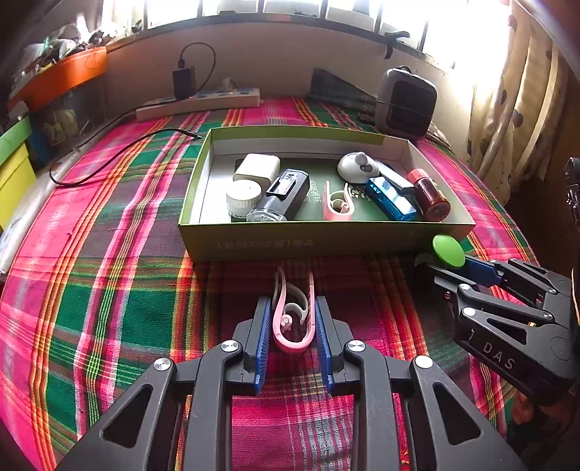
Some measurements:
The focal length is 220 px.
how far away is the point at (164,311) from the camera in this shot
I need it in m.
0.116m
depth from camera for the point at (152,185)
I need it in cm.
18.9cm
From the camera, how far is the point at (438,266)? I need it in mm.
131mm
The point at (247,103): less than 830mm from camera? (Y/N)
Y
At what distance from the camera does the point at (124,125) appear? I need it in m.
0.312m
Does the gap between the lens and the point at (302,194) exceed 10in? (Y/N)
N
